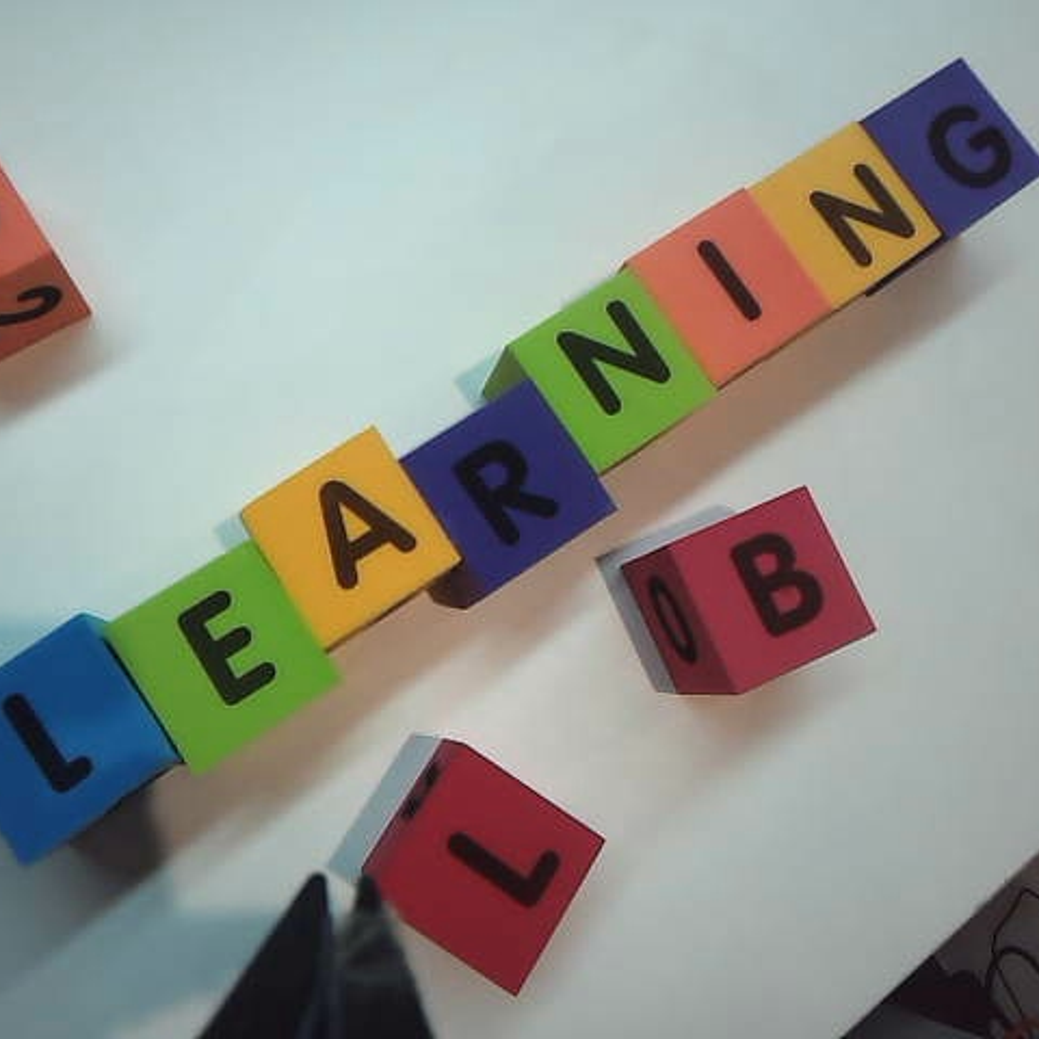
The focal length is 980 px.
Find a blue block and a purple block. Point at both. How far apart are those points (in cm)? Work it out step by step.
Blue block: at (53, 737), depth ~ 27.5 cm
Purple block: at (505, 477), depth ~ 30.2 cm
Offset across the image ~ 14.8 cm
Depth offset = 30.2 - 27.5 = 2.7 cm
Distance = sqrt(offset across the image**2 + depth offset**2) = sqrt(14.8**2 + 2.7**2) = 15.0 cm
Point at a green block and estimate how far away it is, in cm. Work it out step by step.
Location: (221, 654)
Edge pixels: (147, 703), (294, 608)
Size in the image = sqrt((294 - 147)**2 + (703 - 608)**2) = 175 px
Physical size ~ 4.9 cm
Depth = focal length * physical size / size in the image = 980 * 4.9 / 175 = 27.4 cm
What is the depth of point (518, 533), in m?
0.300
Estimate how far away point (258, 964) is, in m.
0.082
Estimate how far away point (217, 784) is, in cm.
32.5
